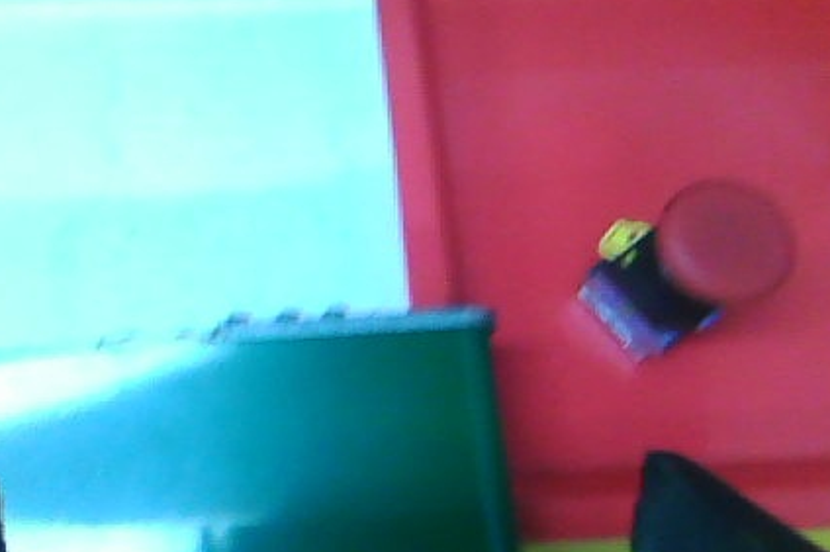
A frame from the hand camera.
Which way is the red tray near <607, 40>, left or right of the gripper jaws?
Right
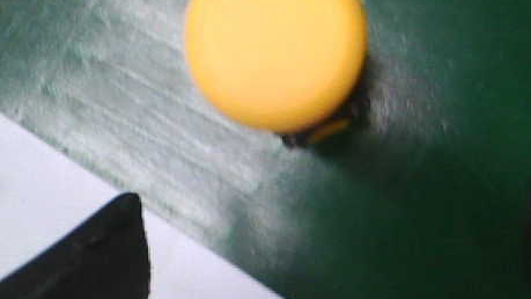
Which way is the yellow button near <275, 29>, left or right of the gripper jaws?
Left
